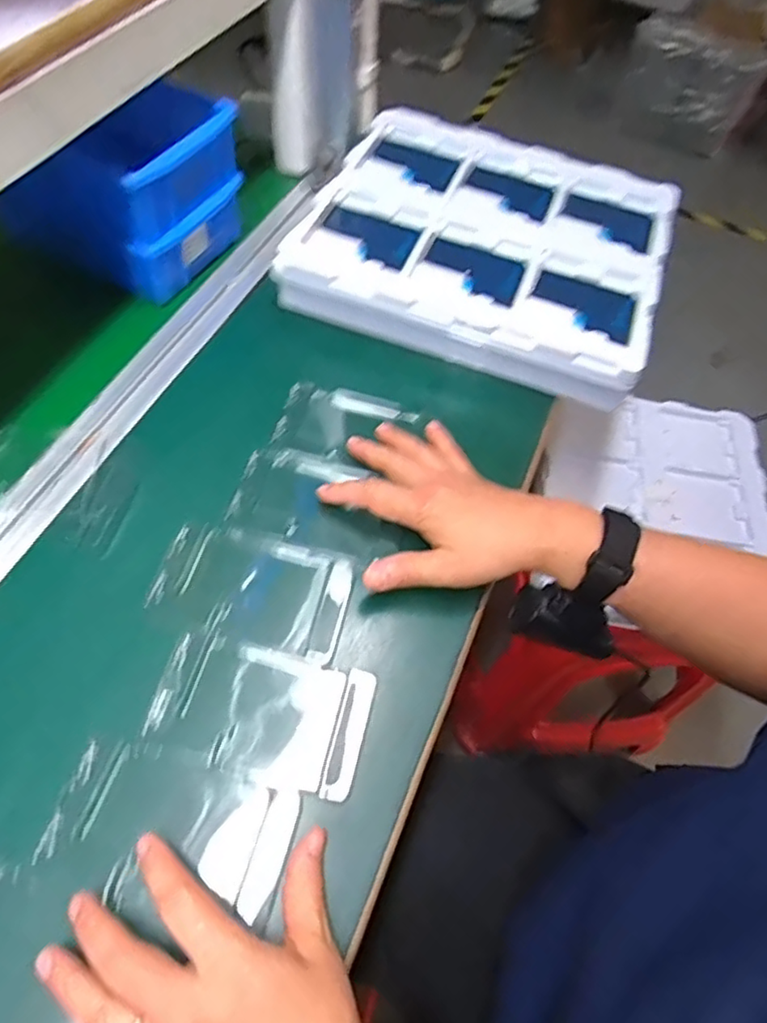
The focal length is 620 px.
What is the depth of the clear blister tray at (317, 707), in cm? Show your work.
Opposite edges: (237, 656), (376, 688)
Physical span ≈ 8.8 cm
Span in pixels = √((376 − 237)² + (688 − 656)²) = 143 px
Depth = focal length × physical span / span in pixels = 620 × 8.8 / 143 = 38.2 cm
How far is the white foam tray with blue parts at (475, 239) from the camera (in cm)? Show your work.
Opposite edges: (280, 244), (649, 351)
Physical span ≈ 37.0 cm
Span in pixels = √((649 − 280)² + (351 − 244)²) = 384 px
Depth = focal length × physical span / span in pixels = 620 × 37.0 / 384 = 59.7 cm
